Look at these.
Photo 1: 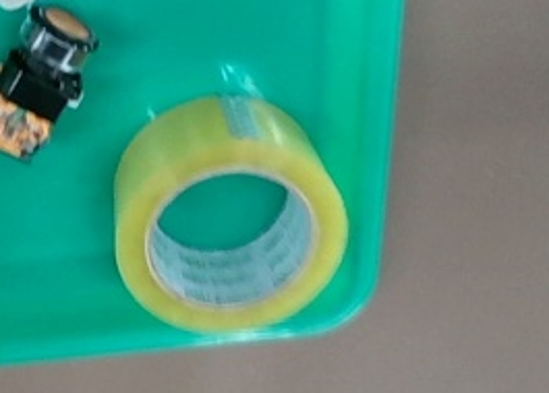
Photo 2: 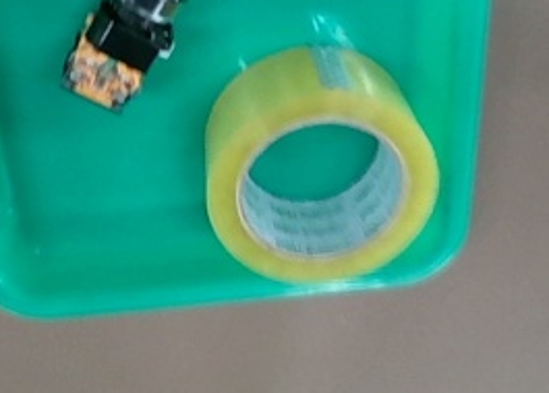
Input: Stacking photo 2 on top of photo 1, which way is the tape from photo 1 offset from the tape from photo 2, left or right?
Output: left
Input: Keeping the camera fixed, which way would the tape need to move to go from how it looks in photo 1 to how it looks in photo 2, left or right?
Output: right
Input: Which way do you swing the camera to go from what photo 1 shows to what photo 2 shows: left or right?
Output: left
